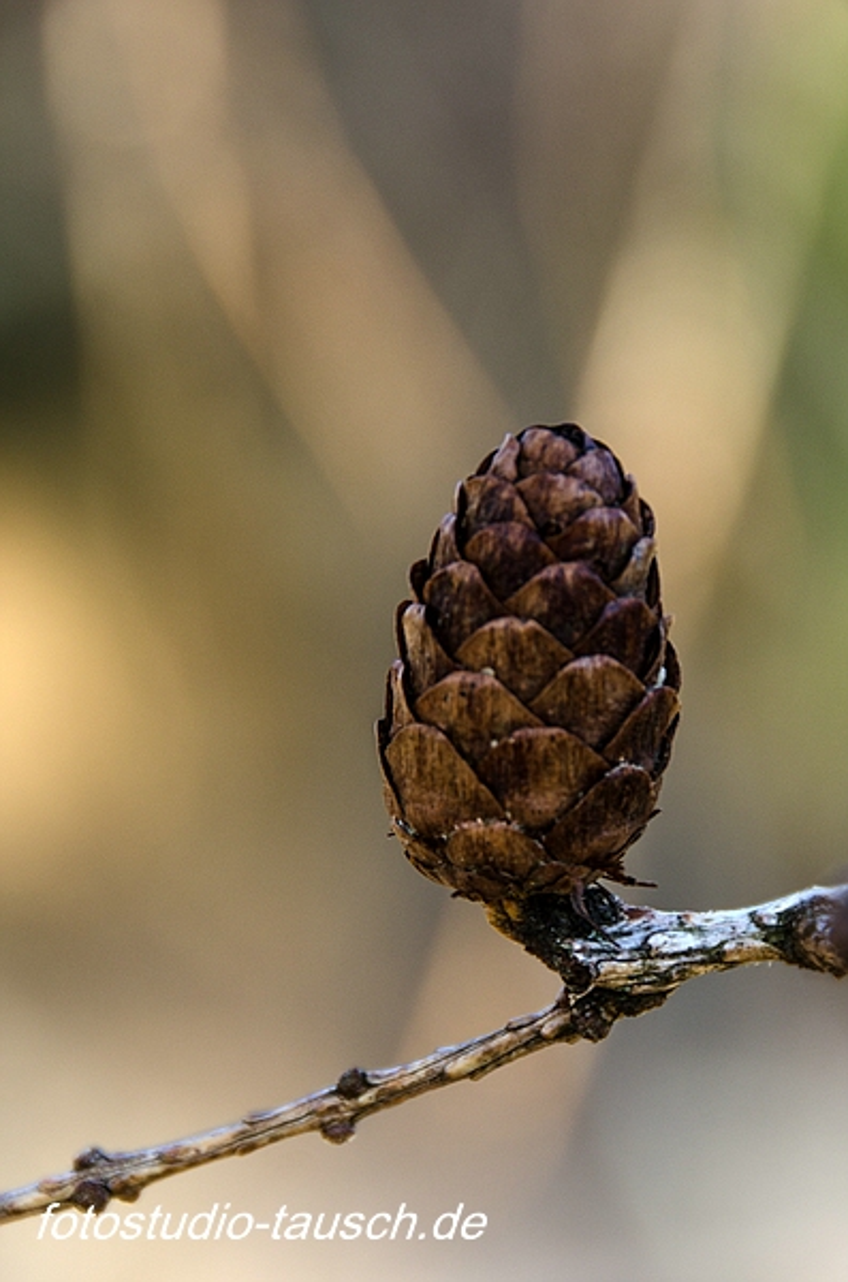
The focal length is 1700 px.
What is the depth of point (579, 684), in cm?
10.7
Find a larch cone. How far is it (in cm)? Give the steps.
Position in the image: (532, 676)
Edges: (498, 902), (567, 424)
Apparent size = sqrt((567 - 498)^2 + (902 - 424)^2) = 483 px
Real size: about 3.1 cm
Depth = focal length * real size / apparent size = 1700 * 3.1 / 483 = 10.9 cm
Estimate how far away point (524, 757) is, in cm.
10.7
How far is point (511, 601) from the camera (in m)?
0.108
